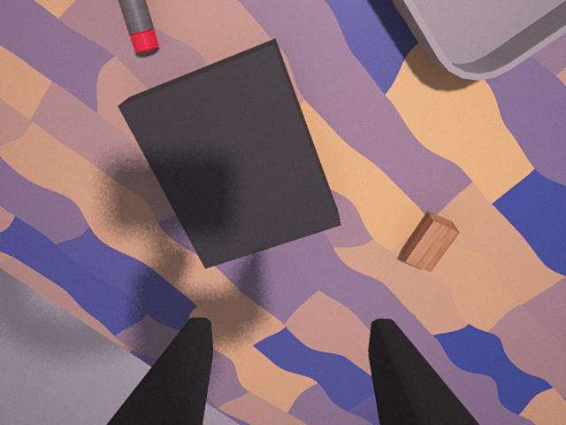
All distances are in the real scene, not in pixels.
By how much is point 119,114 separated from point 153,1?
7.9 centimetres

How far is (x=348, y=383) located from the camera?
441 mm

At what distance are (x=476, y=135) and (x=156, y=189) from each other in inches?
9.21

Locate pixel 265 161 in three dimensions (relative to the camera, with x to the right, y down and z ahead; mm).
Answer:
(-11, -34, 315)

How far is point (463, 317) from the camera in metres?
0.404

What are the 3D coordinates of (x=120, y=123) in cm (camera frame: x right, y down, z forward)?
(-11.4, -6.2, 33.1)

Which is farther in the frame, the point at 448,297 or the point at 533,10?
the point at 448,297

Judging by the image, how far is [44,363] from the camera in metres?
1.542

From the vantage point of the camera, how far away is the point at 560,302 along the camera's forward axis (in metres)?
0.396

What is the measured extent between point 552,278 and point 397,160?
0.170 m

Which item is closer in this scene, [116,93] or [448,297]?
[116,93]

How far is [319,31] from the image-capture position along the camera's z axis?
0.302 metres

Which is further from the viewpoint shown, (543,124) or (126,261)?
(126,261)

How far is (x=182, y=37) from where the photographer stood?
305mm

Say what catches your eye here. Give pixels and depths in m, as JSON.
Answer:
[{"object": "box", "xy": [234, 155], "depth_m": 0.313}, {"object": "block", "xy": [429, 242], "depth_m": 0.352}]

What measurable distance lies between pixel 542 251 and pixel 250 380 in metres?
0.275

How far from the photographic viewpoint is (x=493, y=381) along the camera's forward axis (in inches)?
17.21

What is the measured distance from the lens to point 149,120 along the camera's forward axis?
30.3 centimetres
